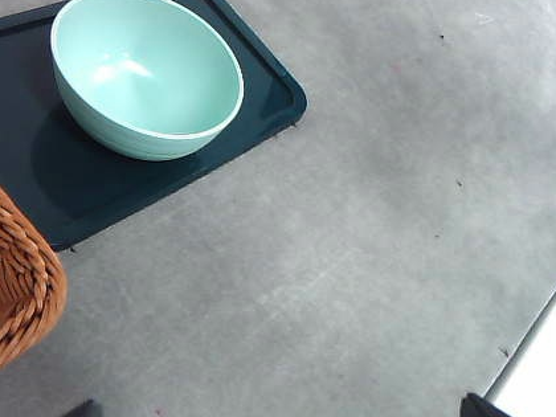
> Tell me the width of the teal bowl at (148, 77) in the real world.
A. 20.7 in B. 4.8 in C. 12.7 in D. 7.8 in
B.
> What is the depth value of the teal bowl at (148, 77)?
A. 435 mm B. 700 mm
A.
